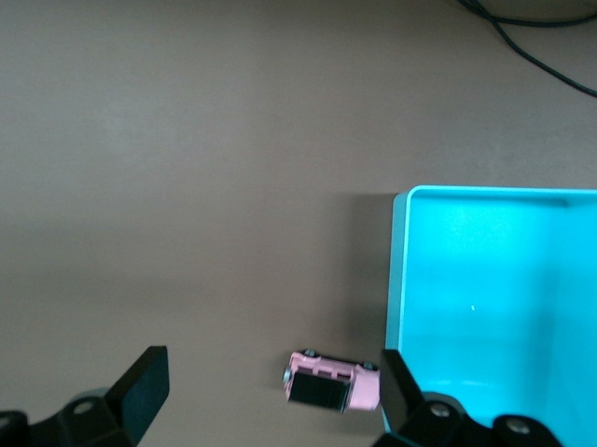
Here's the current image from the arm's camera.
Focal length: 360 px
| estimated 3D distance, the toy at [333, 382] to point [32, 246] | 43cm |
| depth of the toy at [333, 382] | 44cm |
| point [519, 275] ↔ point [511, 235] distance | 5cm |
| camera range to point [32, 246] | 48cm |
| 3D dist point [166, 142] to point [464, 294] | 43cm |
| range point [104, 284] to point [223, 298] | 16cm |
| point [166, 142] observed depth | 46cm |
